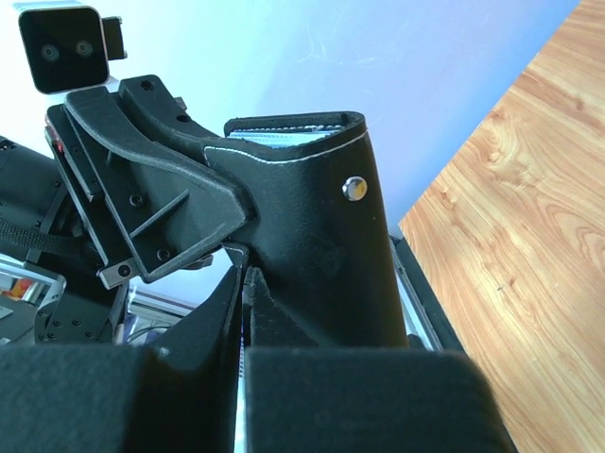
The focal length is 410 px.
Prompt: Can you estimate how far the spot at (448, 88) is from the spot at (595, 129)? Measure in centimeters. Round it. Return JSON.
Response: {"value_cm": 19}

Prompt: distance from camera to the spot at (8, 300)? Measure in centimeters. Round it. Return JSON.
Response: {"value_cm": 70}

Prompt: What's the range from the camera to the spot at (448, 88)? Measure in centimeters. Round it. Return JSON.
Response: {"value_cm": 57}

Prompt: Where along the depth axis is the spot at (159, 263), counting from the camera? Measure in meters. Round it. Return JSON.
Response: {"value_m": 0.19}

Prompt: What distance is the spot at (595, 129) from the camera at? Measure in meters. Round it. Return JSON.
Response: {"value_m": 0.42}

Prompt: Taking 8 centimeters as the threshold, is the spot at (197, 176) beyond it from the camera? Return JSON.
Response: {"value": true}

